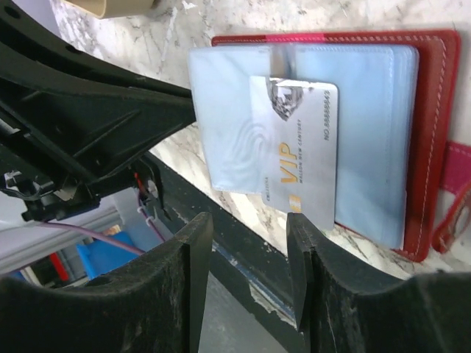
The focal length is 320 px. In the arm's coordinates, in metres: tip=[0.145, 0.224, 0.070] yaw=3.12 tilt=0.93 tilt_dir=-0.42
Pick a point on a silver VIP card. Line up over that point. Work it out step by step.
Silver VIP card: pixel (294, 104)
Going straight down, the gripper lands at: (320, 182)
Error right in the image ≈ -0.020 m
Error up in the image ≈ 0.040 m
Image right, in the arm's axes = (cos(yaw), sin(yaw)) = (cos(3.12), sin(3.12)) = (-1.000, 0.022)
Image up, in the arm's axes = (-sin(yaw), cos(yaw)) = (-0.022, -1.000)
Move = error right * image right + error up * image up = -0.020 * (-1.000, 0.022) + 0.040 * (-0.022, -1.000) = (0.019, -0.040) m
Target = tip + move = (0.145, 0.224) + (0.019, -0.040) = (0.164, 0.184) m
Distance to move = sqrt(0.019^2 + (-0.040)^2) = 0.044 m
Lined up already (within 0.02 m)? 0.044 >= 0.02, so no
